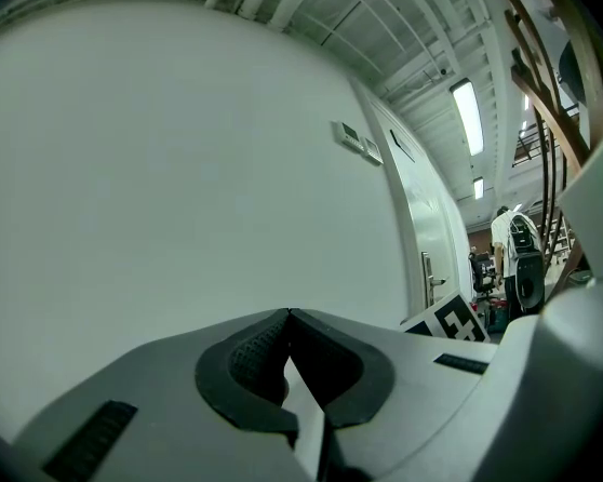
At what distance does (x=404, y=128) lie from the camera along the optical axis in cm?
109.0

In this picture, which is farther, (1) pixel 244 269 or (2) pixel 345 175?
(2) pixel 345 175

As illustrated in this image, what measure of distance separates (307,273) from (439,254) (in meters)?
1.038

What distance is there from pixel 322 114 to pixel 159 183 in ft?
1.490

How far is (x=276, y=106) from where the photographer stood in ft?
0.978

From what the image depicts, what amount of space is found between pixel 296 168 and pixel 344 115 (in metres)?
0.395

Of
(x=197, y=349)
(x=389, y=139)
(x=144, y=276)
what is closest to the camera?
(x=197, y=349)

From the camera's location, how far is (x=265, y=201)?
0.240 m

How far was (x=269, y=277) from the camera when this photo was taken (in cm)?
22.2

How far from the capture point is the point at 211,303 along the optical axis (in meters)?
0.172

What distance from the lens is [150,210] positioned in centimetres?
14.6

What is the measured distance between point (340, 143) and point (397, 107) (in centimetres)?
159.0

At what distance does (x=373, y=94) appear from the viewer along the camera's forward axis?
0.873m

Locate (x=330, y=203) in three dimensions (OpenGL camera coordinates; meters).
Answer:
(0.059, 0.075, -0.324)

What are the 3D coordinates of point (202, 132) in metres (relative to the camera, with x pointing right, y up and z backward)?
(-0.152, 0.168, -0.196)

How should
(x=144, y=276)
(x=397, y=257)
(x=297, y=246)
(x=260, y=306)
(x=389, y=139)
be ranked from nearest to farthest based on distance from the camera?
(x=144, y=276) → (x=260, y=306) → (x=297, y=246) → (x=397, y=257) → (x=389, y=139)

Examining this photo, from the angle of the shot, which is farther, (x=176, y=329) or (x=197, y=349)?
(x=176, y=329)

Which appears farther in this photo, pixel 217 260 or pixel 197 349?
pixel 217 260

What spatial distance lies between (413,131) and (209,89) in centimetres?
242.2

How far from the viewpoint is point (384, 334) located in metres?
0.071

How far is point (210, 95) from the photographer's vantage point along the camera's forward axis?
21.0cm

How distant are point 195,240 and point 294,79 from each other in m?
0.547

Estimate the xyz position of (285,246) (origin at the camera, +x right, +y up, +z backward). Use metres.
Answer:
(-0.024, -0.009, -0.246)
